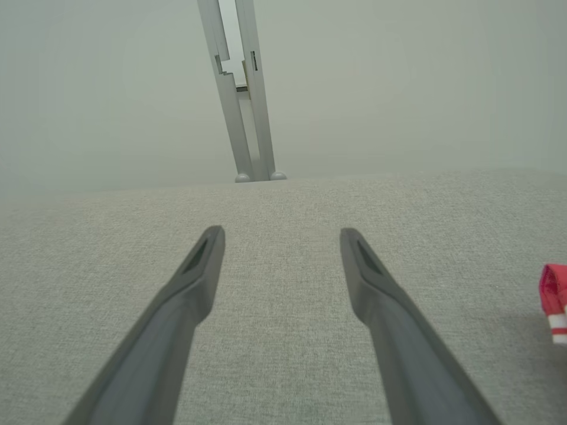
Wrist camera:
sensor-to-spot at pixel (156,41) distance - 54.6 cm
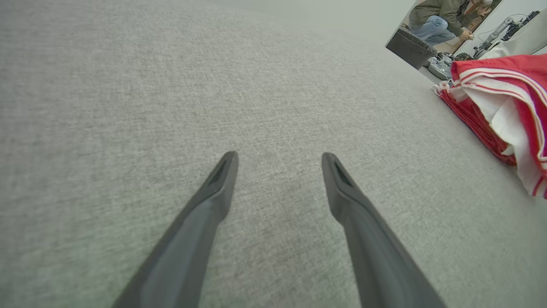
sensor-to-spot at pixel (203,17) distance - 21.3 cm
